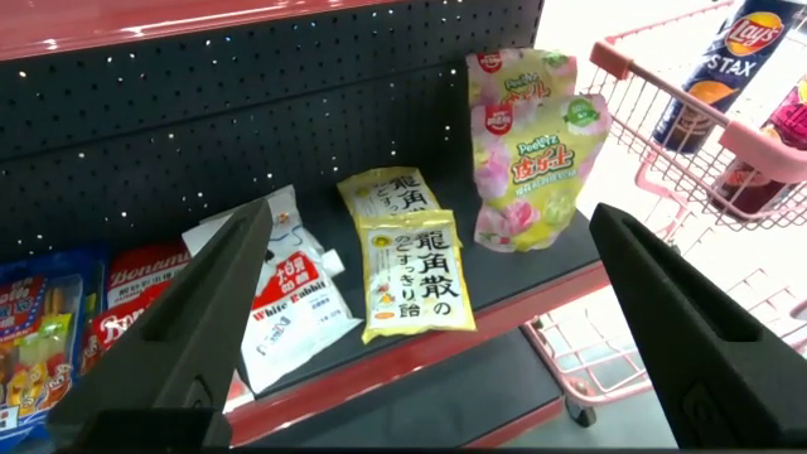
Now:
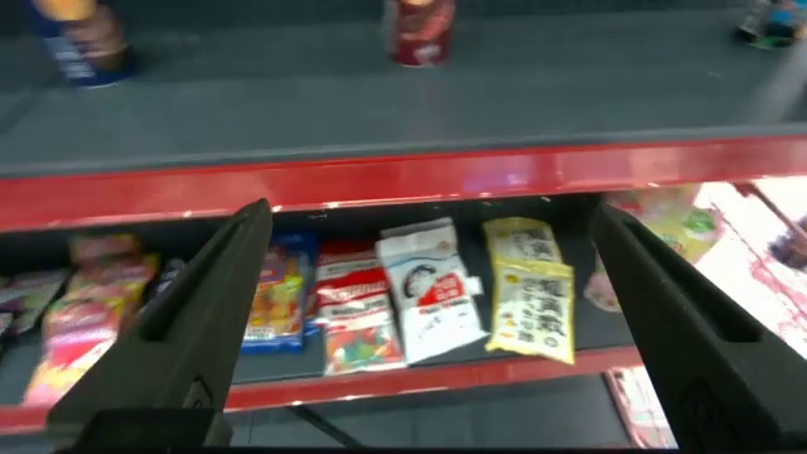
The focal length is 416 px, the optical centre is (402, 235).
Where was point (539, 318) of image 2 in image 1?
[422, 282]
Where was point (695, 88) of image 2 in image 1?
out of view
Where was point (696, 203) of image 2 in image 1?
[572, 91]
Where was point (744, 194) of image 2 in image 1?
[623, 78]
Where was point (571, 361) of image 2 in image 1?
[473, 326]
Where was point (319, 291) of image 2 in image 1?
[102, 328]
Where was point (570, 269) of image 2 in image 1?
[450, 212]
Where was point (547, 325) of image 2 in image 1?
[435, 289]
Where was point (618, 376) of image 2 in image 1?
[537, 326]
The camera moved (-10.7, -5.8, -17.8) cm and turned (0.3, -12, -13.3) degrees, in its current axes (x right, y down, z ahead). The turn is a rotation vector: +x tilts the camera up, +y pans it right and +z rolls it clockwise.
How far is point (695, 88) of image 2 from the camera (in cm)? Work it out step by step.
Same point in image 1: out of view, so can't triangulate
Estimated depth ≈ 40.5 cm
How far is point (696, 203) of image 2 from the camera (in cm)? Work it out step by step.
Same point in image 1: (572, 91)
Lens distortion: small
Corrected for the turn = (572, 91) rotated by (-0.3, 12, 13.3) degrees = (718, 134)
Shift in y = 134 − 203 = -69 px
Pixels from centre = 134 − 235 = -101 px
Depth = (focal length × move down − pixels from centre × move ahead) ÷ shift = (416 × (-5.8) − (-101) × (-17.8)) ÷ (-69) = (-2412.8 − 1797.8) ÷ (-69) = -4210.6 ÷ (-69) = 61.0 cm
